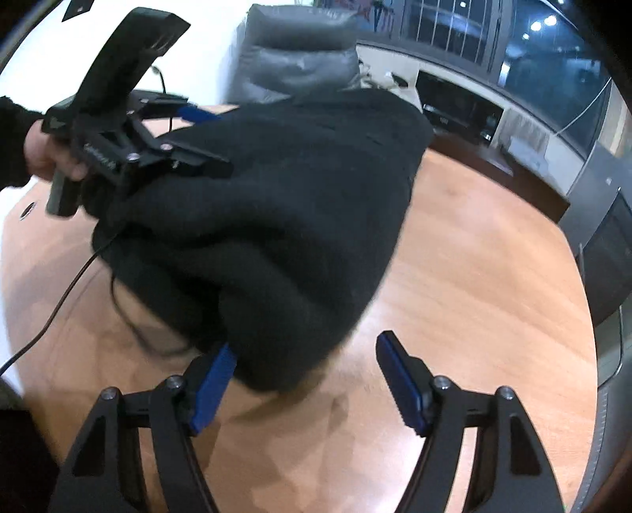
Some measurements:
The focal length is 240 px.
(1) Work out how much farther the surface at column 194, row 92 lies from the camera than the surface at column 200, row 367 does. Say it as you would aloud.
Solution: seventy-seven centimetres
(2) From the camera's point of view, is the surface at column 359, row 422 or the surface at column 259, row 86 farther away?
Solution: the surface at column 259, row 86
(3) Please tell me whether the surface at column 217, row 365 or the surface at column 243, row 82 is farther from the camera.
Solution: the surface at column 243, row 82
(4) Any idea how far the surface at column 200, row 367 is from the surface at column 243, row 82? Say it as you would aloud.
Solution: one hundred twenty-six centimetres
(5) Estimate the true distance between the surface at column 259, row 86 and the surface at column 194, row 92. Say it as you would aloud.
Solution: thirty-two centimetres
(6) Between the surface at column 192, row 114 and the surface at column 217, row 365, how far is it? Say it as you would aloud.
Solution: twenty-two centimetres
(7) How far is the surface at column 192, row 114 from where the picture was taken? Say it as you would aloud.
Solution: eighteen centimetres
